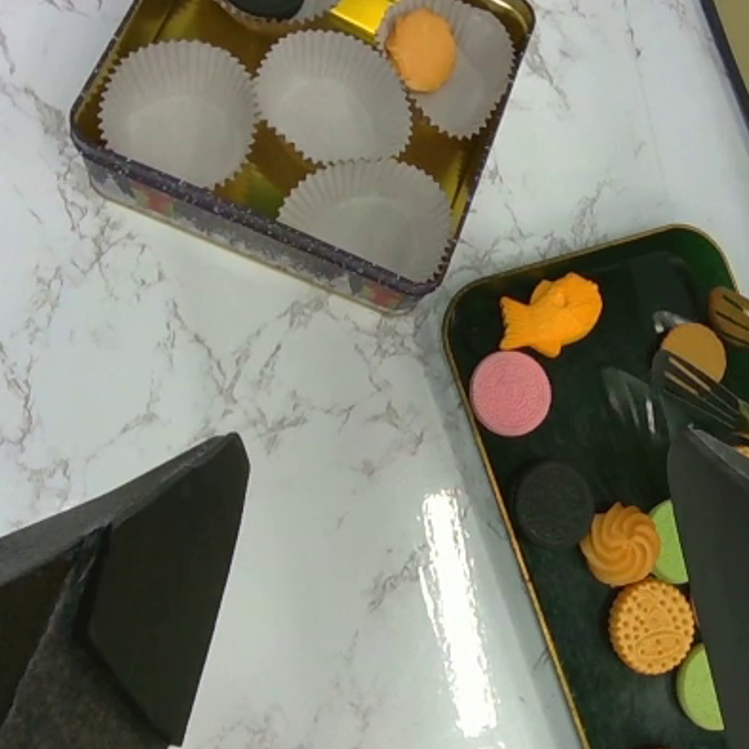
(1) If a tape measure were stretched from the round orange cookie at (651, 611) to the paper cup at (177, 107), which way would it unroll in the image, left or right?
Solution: Left.
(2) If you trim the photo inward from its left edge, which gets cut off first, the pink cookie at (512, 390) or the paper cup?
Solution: The paper cup.
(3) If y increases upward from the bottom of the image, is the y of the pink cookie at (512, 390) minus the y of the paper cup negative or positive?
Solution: Negative.
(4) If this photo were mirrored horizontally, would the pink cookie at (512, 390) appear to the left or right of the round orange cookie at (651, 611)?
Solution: Right.
